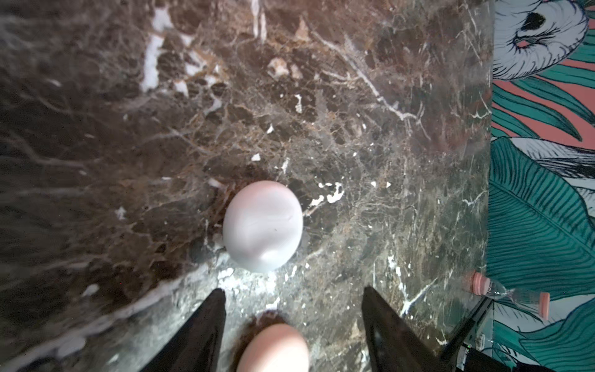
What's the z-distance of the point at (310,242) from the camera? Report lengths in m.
0.162 metres
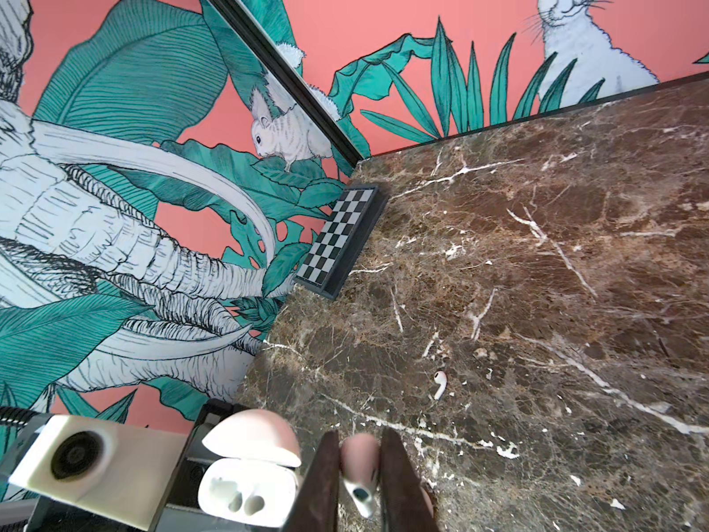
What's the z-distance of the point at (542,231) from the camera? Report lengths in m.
0.390 metres
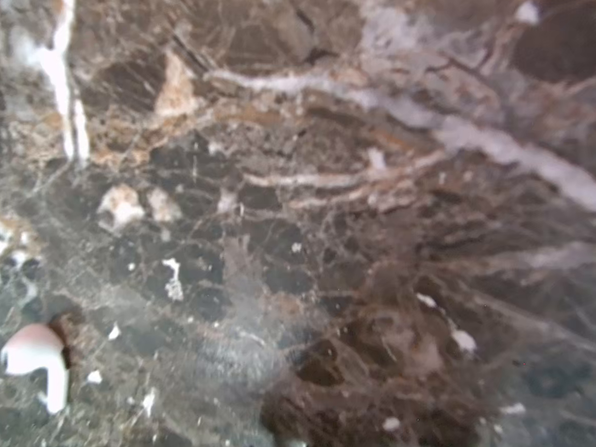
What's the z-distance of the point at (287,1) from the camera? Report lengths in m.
0.086 metres
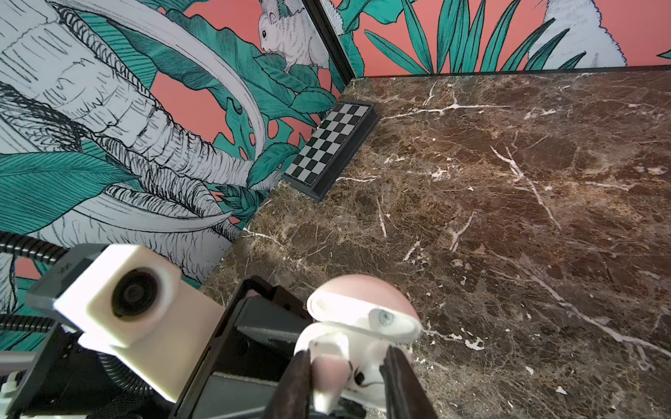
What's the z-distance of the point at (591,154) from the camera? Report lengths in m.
0.360 metres
